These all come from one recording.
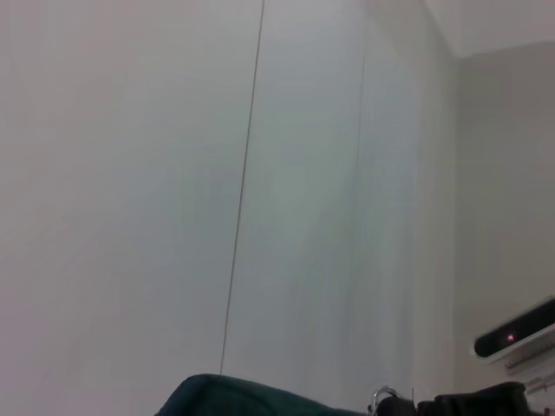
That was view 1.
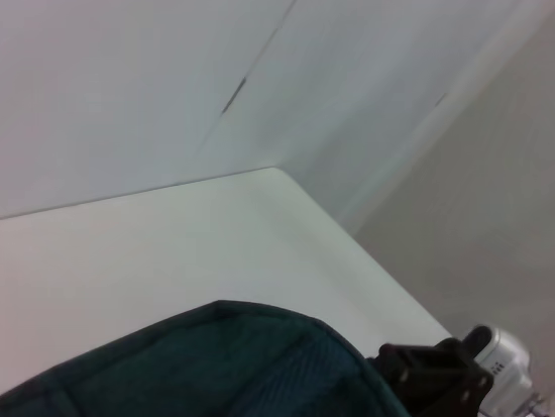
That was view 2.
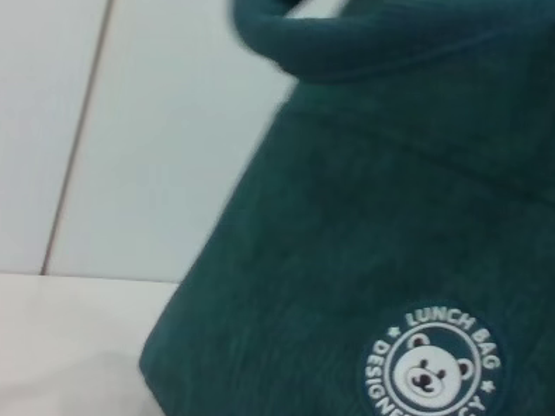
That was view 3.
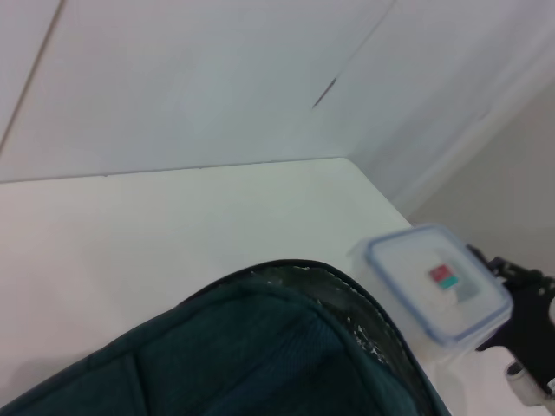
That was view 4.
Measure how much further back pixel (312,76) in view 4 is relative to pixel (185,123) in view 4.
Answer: Pixel (312,76) in view 4 is 3.2 in farther back.
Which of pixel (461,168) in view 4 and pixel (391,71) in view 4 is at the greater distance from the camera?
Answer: Pixel (461,168) in view 4 is more distant.
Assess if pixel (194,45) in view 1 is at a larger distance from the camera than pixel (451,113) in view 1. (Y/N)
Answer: N
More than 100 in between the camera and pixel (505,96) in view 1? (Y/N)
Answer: N
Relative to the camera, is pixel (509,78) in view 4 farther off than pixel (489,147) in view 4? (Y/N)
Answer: N
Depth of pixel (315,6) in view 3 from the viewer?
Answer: 20.8 in, roughly.
